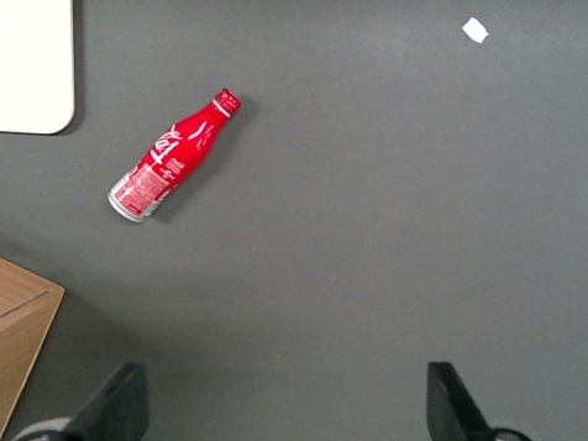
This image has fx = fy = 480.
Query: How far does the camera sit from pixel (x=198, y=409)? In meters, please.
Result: roughly 0.643 m
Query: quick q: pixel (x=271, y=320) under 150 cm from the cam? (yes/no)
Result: yes
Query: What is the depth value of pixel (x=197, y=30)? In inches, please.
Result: roughly 22.1 in
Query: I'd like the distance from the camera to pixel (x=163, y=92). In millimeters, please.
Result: roughly 575 mm
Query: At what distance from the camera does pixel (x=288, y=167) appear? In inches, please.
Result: roughly 23.0 in
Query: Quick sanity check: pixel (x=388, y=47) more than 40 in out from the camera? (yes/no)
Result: no
